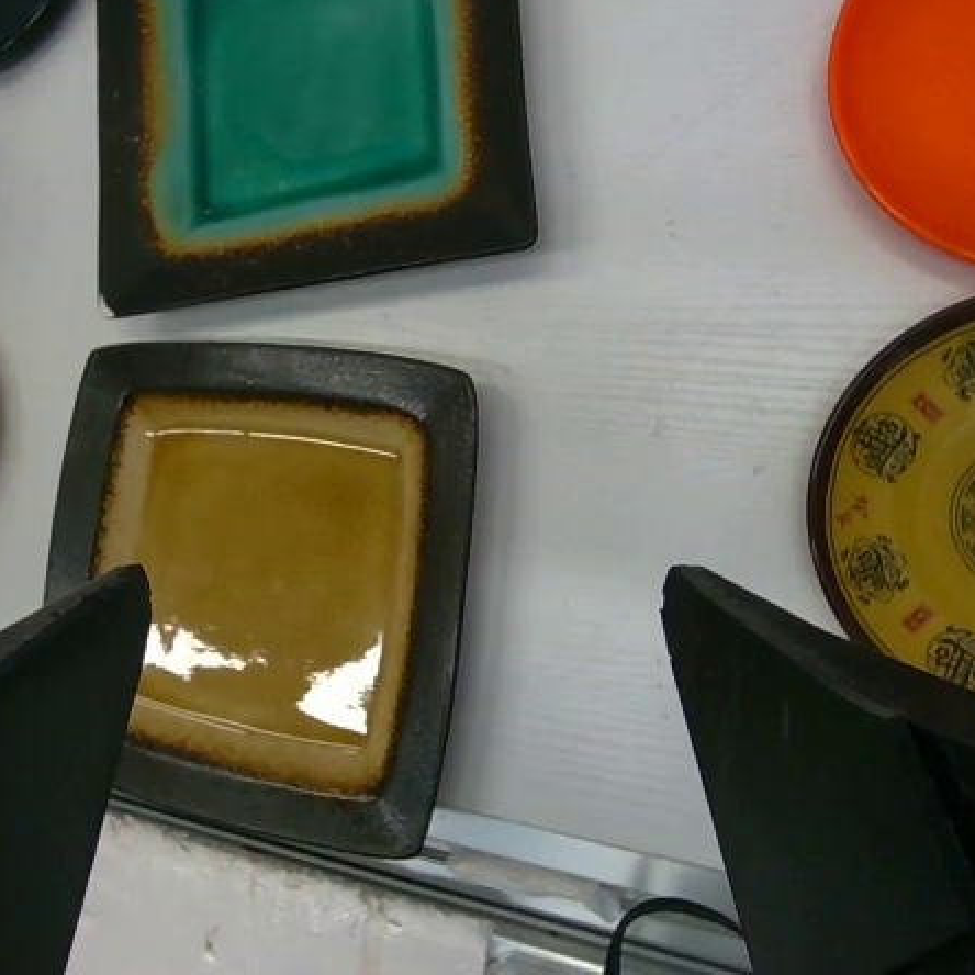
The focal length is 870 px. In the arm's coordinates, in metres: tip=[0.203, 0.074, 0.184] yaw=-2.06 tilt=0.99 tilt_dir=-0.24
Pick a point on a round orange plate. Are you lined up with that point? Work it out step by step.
Round orange plate: pixel (969, 31)
Spot straight below the gripper: (591, 562)
Error right in the picture ≈ 0.138 m
Error up in the picture ≈ 0.182 m
Picture right, in the arm's axes = (cos(yaw), sin(yaw)) = (cos(-2.06), sin(-2.06)) = (-0.470, -0.883)
Picture up, in the arm's axes = (-sin(yaw), cos(yaw)) = (0.883, -0.470)
Move = error right × picture right + error up × picture up = 0.138 × (-0.470, -0.883) + 0.182 × (0.883, -0.470) = (0.096, -0.207) m
New position = tip + move = (0.203, 0.074) + (0.096, -0.207) = (0.299, -0.133) m
Distance to move = √(0.096² + (-0.207)²) = 0.228 m
Lined up (within 0.02 m)? 0.228 ≥ 0.02, so no
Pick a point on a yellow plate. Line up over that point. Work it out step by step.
Yellow plate: pixel (956, 501)
Spot straight below the gripper: (591, 562)
Error right in the picture ≈ 0.123 m
Error up in the picture ≈ 0.019 m
Picture right, in the arm's axes = (cos(yaw), sin(yaw)) = (cos(-2.06), sin(-2.06)) = (-0.470, -0.883)
Picture up, in the arm's axes = (-sin(yaw), cos(yaw)) = (0.883, -0.470)
Move = error right × picture right + error up × picture up = 0.123 × (-0.470, -0.883) + 0.019 × (0.883, -0.470) = (-0.041, -0.118) m
New position = tip + move = (0.203, 0.074) + (-0.041, -0.118) = (0.162, -0.044) m
Distance to move = √((-0.041)² + (-0.118)²) = 0.125 m
Lined up before moving (within 0.02 m)? 0.125 ≥ 0.02, so no
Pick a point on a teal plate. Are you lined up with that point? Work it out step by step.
Teal plate: pixel (310, 80)
Spot straight below the gripper: (591, 562)
Error right in the picture ≈ -0.115 m
Error up in the picture ≈ 0.214 m
Picture right, in the arm's axes = (cos(yaw), sin(yaw)) = (cos(-2.06), sin(-2.06)) = (-0.470, -0.883)
Picture up, in the arm's axes = (-sin(yaw), cos(yaw)) = (0.883, -0.470)
Move = error right × picture right + error up × picture up = -0.115 × (-0.470, -0.883) + 0.214 × (0.883, -0.470) = (0.243, 0.001) m
New position = tip + move = (0.203, 0.074) + (0.243, 0.001) = (0.446, 0.075) m
Distance to move = √(0.243² + 0.001²) = 0.243 m
Lined up (within 0.02 m)? 0.243 ≥ 0.02, so no
